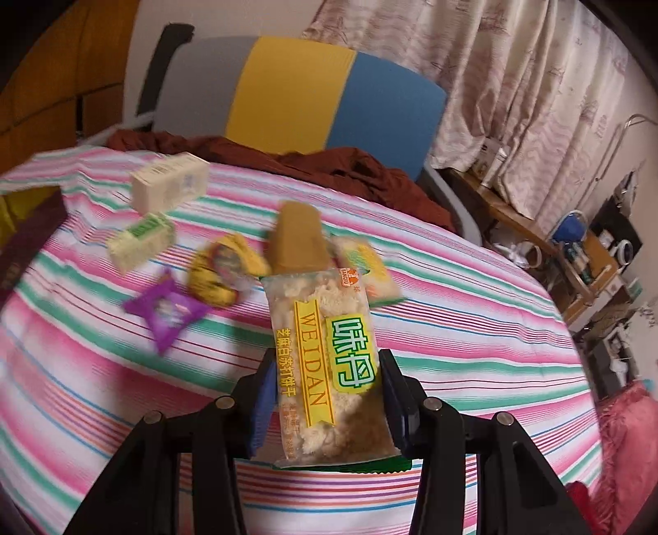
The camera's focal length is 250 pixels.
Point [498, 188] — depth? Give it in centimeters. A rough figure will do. 89 cm
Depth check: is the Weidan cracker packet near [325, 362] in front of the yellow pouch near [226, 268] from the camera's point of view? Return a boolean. true
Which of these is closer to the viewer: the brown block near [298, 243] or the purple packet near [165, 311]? the purple packet
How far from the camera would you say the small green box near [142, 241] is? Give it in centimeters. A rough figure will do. 18 cm
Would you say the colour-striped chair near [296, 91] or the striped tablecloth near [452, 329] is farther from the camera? the colour-striped chair
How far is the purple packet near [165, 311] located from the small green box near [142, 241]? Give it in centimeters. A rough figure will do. 8 cm
